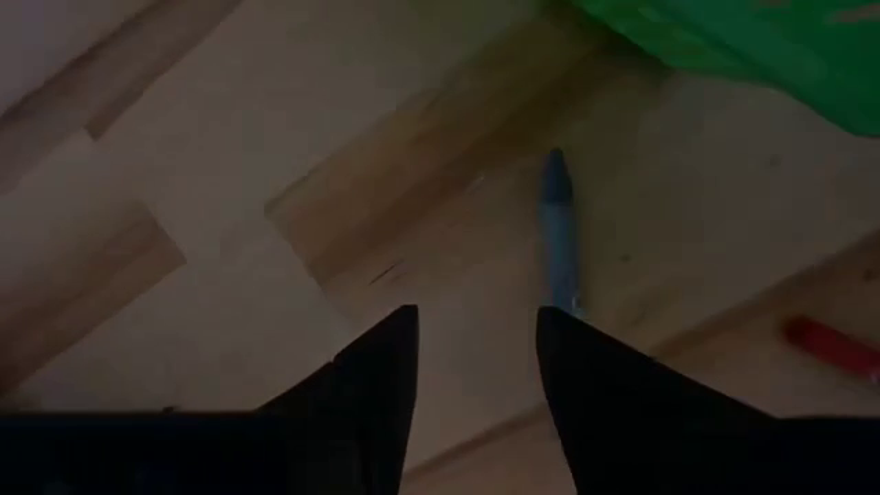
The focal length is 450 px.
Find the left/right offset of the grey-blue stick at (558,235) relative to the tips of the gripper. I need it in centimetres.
2.0 centimetres to the right.
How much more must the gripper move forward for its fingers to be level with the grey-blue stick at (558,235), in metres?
0.015 metres.
